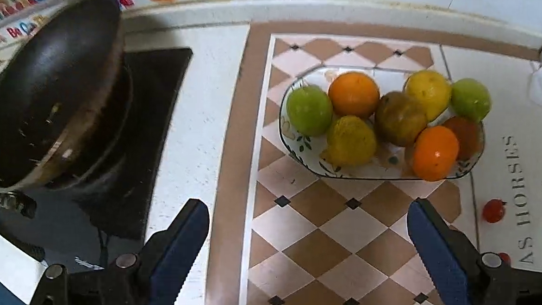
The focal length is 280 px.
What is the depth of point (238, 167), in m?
0.35
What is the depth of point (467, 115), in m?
0.32
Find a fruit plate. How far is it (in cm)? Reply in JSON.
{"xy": [388, 164], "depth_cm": 33.6}
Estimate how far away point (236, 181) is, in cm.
33.8
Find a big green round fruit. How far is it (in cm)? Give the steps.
Pixel: (308, 103)
Endpoints: (302, 87), (317, 135)
Apparent size = √((317 − 302)² + (135 − 87)²) = 50 px
Real size ≈ 5.8 cm
Distance from the camera = focal length × real size ÷ apparent size = 280 × 5.8 ÷ 50 = 32.5 cm
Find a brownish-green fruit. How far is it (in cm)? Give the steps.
Pixel: (401, 118)
Endpoints: (390, 142), (410, 96)
Apparent size = √((410 − 390)² + (142 − 96)²) = 50 px
Real size ≈ 5.8 cm
Distance from the camera = focal length × real size ÷ apparent size = 280 × 5.8 ÷ 50 = 32.5 cm
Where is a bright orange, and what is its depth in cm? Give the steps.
Pixel: (354, 93)
Endpoints: (328, 91), (379, 97)
Apparent size = √((379 − 328)² + (97 − 91)²) = 51 px
Real size ≈ 6.3 cm
Distance from the camera = focal length × real size ÷ apparent size = 280 × 6.3 ÷ 51 = 34.6 cm
